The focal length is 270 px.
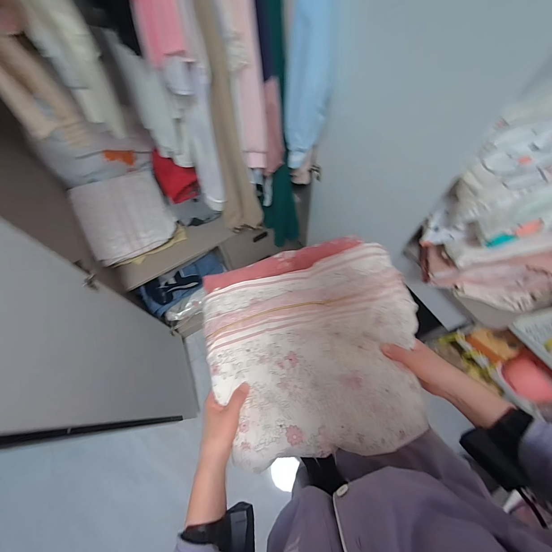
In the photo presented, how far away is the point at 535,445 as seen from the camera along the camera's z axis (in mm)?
330

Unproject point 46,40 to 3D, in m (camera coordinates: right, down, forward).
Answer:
(-0.418, -0.429, 0.486)

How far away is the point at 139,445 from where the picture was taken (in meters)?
1.228

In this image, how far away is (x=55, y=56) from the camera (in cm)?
50.8

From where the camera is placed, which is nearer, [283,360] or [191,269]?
[283,360]

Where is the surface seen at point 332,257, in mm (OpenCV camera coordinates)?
(91, -30, 431)

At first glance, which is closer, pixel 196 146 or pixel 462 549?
pixel 462 549

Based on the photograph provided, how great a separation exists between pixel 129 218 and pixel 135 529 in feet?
4.238

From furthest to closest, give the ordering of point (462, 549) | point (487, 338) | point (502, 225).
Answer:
point (487, 338) > point (502, 225) > point (462, 549)

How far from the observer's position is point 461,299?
675mm

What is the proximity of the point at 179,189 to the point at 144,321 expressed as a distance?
52.2cm

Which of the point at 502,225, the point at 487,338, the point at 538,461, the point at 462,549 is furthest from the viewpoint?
the point at 487,338

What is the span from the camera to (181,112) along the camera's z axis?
0.681 m

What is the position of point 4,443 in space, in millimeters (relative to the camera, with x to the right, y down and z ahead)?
(-1205, 742, 1182)

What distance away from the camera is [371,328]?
1.298ft

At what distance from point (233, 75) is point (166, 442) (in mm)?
1424

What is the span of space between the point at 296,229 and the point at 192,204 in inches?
16.56

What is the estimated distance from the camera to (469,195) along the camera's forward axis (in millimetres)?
487

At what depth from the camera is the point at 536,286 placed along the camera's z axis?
1.861ft

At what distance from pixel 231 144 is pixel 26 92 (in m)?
0.431

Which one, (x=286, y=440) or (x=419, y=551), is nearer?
(x=419, y=551)

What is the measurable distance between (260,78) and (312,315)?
501 mm

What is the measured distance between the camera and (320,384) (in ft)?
1.382
